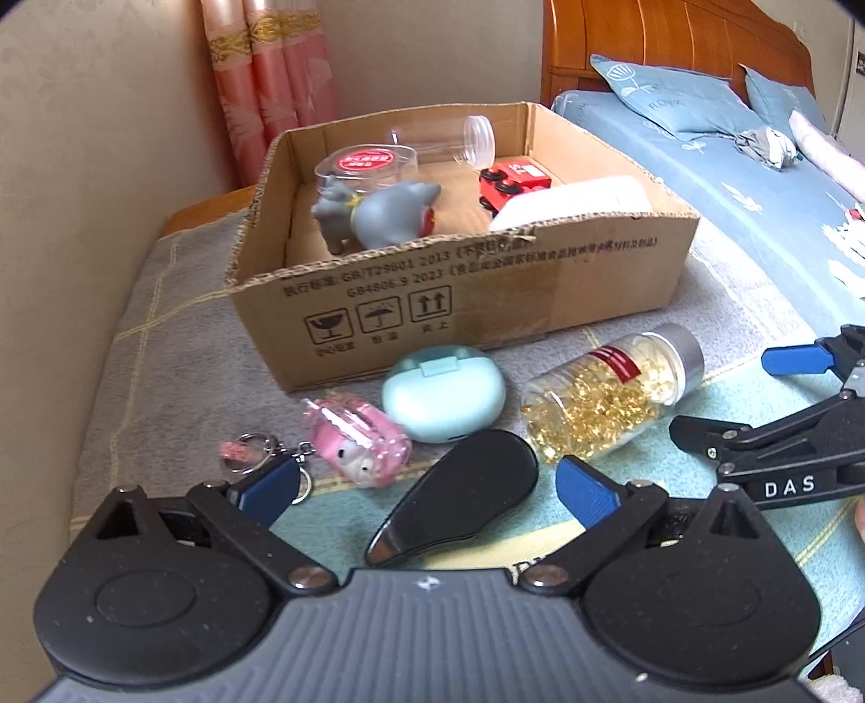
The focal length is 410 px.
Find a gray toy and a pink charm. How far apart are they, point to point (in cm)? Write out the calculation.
Gray toy: at (388, 216), depth ~ 22.4 cm
Pink charm: at (352, 435), depth ~ 16.9 cm
Gap across the image ~ 11.7 cm
Depth gap = 22.4 - 16.9 = 5.5 cm
Distance = sqrt(gap across the image**2 + depth gap**2) = sqrt(11.7**2 + 5.5**2) = 12.9 cm
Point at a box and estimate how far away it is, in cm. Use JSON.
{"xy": [323, 318], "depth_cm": 17.7}
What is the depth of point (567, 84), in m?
1.02
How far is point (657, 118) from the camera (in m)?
0.83
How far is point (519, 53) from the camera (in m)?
1.06
